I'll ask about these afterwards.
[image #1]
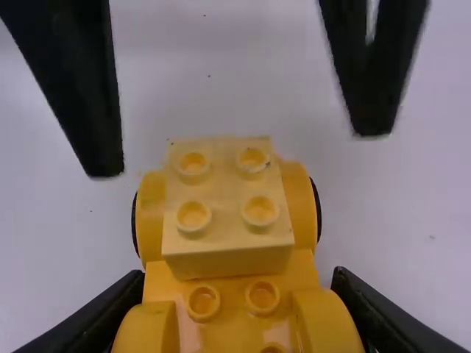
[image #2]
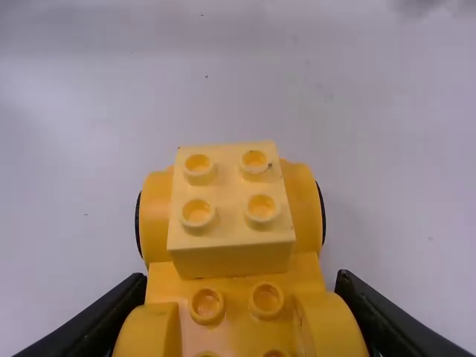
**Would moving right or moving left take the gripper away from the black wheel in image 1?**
left

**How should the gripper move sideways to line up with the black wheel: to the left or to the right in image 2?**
left

